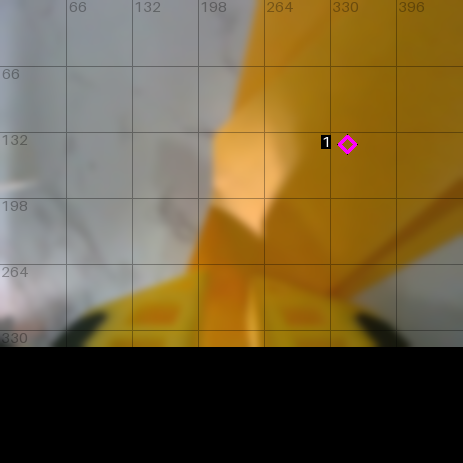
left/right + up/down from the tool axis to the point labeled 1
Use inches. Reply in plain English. 1.0 in right and 2.0 in up, then it's aligned.
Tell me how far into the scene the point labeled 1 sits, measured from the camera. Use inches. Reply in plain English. It's 2.6 in away.
